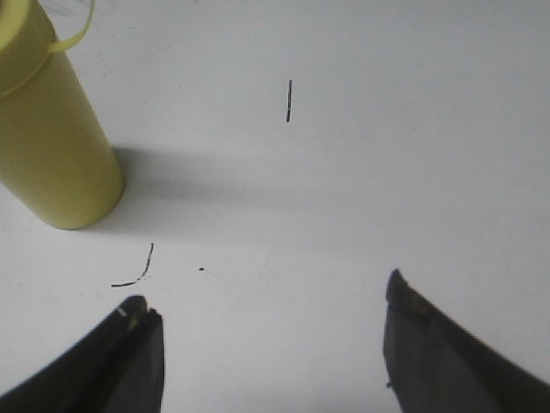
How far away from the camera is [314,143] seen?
357 mm

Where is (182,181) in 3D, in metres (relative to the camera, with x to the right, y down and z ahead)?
(-0.065, -0.018, 0.337)

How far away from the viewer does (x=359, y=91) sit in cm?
37.8

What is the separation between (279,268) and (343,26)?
214mm

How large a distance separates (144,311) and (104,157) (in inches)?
8.04

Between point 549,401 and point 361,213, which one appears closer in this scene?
point 549,401

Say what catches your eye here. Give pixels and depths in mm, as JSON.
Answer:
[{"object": "seasoning bottle", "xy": [30, 120], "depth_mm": 205}]

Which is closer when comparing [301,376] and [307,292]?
[301,376]

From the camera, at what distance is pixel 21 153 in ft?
0.72

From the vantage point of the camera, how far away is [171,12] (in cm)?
39.6

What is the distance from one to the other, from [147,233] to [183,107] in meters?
0.10

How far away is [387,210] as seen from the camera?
1.116 feet

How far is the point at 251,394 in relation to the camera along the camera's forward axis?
28.7cm

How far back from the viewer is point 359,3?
1.353 feet

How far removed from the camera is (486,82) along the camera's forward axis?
390 millimetres

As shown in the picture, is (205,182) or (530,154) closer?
(205,182)

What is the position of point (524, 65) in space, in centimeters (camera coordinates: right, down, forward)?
(20.3, -11.5, 39.9)

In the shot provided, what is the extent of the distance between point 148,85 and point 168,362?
204mm
